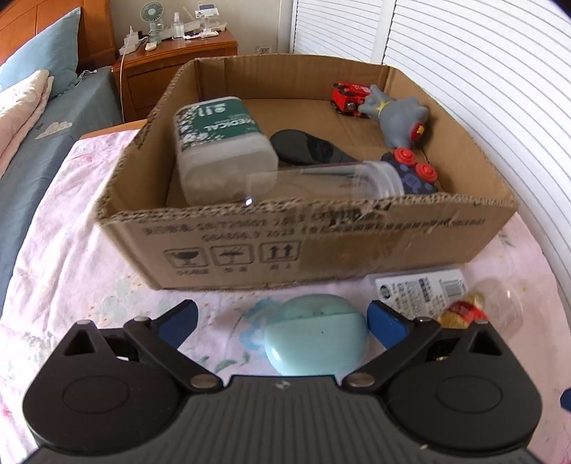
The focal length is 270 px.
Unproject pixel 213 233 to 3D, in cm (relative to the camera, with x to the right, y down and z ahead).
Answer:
(-3.0, -0.2, 11.5)

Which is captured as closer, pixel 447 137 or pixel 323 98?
pixel 447 137

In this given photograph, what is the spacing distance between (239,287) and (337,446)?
130mm

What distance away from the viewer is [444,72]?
0.376 metres

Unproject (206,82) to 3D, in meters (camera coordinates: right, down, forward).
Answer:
(-0.089, -0.185, 0.264)

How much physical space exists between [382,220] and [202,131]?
129 mm

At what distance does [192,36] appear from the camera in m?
0.787

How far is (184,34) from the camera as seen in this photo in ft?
2.640

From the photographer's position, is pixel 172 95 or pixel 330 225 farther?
pixel 172 95

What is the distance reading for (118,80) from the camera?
0.694 meters

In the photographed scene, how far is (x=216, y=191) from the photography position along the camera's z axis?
0.536 ft

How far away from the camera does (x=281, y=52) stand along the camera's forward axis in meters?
1.157

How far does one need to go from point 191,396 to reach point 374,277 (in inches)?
5.51

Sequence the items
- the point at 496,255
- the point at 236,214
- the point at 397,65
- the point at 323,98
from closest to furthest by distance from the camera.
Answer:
the point at 236,214 → the point at 496,255 → the point at 323,98 → the point at 397,65

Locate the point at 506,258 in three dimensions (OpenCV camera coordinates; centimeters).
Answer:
(21.6, 1.9, 18.7)

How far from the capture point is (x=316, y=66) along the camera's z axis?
265 millimetres

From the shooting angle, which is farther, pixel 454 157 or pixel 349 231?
pixel 454 157

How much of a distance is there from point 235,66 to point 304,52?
1019 millimetres

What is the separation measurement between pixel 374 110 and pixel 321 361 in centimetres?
23.7

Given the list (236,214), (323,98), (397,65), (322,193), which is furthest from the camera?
(397,65)

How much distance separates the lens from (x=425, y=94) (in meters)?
0.216

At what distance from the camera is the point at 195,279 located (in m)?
0.150

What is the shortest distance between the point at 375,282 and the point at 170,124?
0.642 feet
